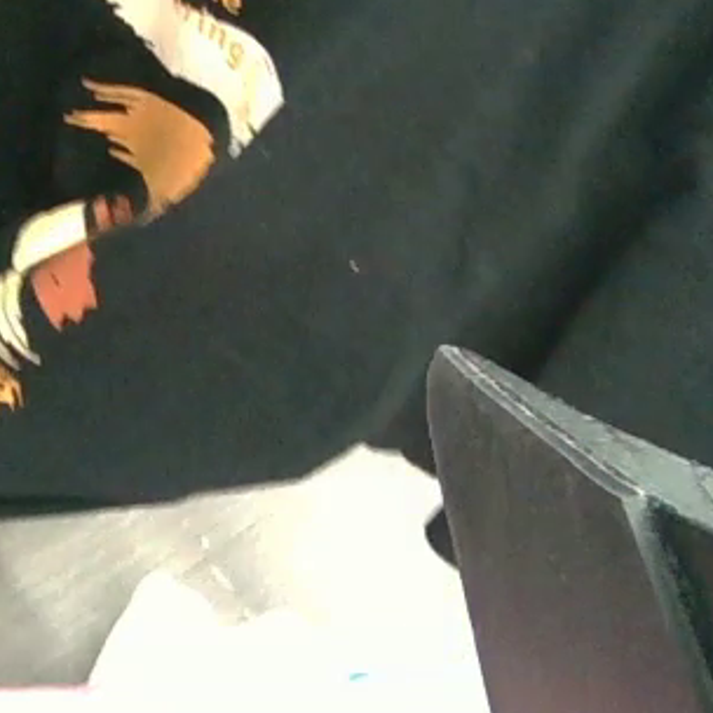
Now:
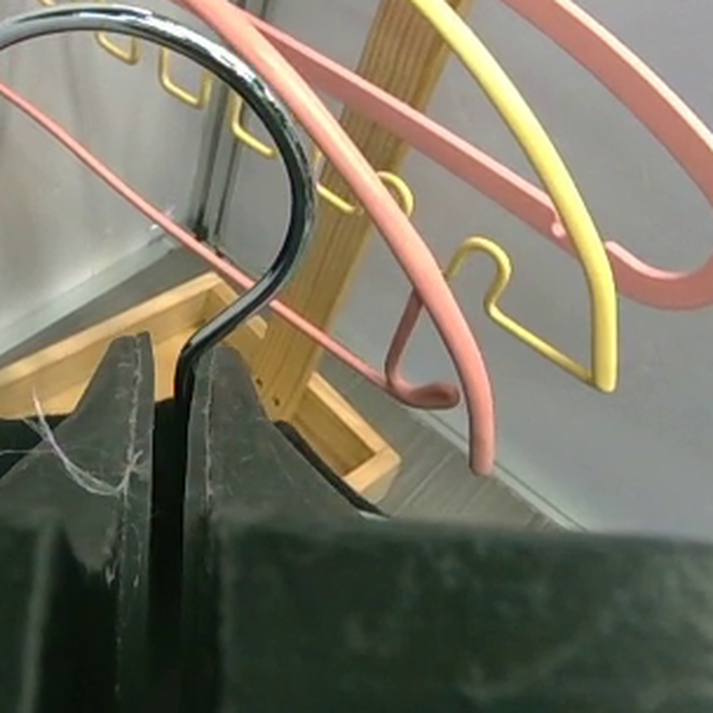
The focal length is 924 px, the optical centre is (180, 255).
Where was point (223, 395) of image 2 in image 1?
on the gripper
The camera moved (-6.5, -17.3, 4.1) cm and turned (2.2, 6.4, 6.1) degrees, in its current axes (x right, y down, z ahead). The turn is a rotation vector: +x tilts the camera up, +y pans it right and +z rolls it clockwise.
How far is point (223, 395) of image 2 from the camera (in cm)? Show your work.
Match in image 1: it moves with the camera, so can't triangulate
Estimated depth ≈ 11.5 cm
